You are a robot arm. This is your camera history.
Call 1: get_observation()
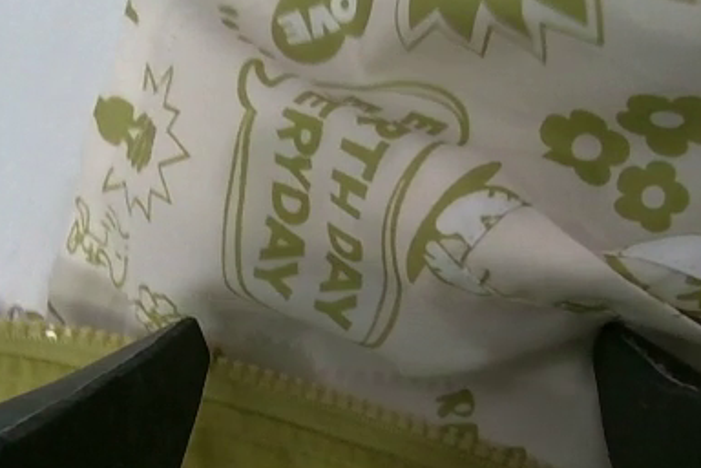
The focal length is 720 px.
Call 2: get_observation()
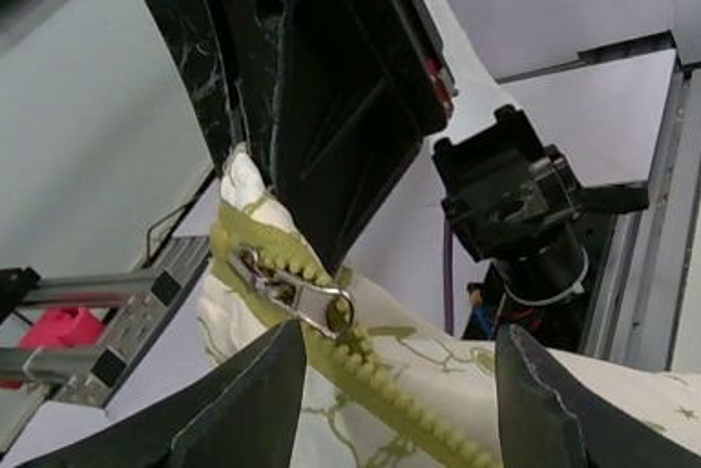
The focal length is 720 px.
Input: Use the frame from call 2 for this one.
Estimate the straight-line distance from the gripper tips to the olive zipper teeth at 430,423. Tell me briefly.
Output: Close to 2.2cm.
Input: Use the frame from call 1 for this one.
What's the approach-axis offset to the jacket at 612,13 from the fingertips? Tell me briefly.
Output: About 2.1cm.
